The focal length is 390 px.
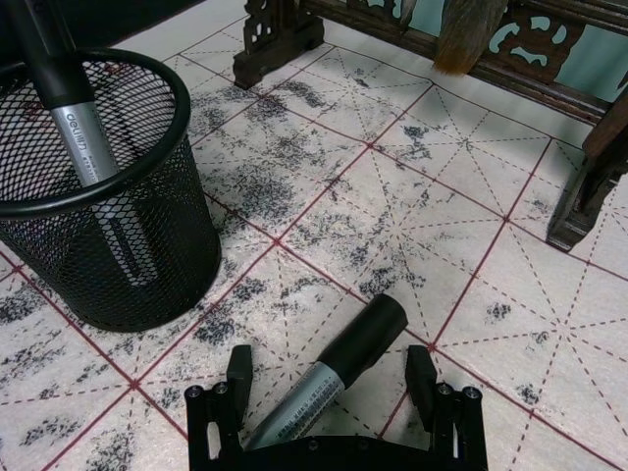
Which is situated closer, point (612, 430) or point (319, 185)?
point (612, 430)

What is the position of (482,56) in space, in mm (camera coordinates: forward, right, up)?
(224, 99, 105)

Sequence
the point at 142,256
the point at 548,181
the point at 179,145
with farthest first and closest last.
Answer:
the point at 548,181 → the point at 142,256 → the point at 179,145

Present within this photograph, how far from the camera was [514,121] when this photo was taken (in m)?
0.286

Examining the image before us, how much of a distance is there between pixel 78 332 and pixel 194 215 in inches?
3.28

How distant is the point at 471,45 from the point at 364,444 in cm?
19.6

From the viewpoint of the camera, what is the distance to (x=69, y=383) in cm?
16.9

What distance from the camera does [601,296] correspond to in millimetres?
200

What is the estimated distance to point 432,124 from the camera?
0.920 feet

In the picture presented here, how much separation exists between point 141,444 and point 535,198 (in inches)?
9.85

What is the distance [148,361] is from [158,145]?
4.10 inches

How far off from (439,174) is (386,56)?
14.2 centimetres

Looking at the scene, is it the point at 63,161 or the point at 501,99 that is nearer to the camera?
the point at 63,161

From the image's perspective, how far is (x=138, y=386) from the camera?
0.169 m

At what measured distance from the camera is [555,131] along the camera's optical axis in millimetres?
281

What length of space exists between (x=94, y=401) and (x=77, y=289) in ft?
0.169

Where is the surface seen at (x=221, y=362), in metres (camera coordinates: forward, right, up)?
(0.176, -0.041, -0.058)

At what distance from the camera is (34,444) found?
15.5cm

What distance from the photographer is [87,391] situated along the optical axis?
16.7 cm

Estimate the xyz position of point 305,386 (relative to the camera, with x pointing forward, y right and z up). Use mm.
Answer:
(159, -3, -62)

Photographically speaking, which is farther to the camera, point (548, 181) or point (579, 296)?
point (548, 181)

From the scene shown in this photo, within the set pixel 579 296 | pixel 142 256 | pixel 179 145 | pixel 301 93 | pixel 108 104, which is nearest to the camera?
pixel 179 145

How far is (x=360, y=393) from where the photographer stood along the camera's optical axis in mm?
170
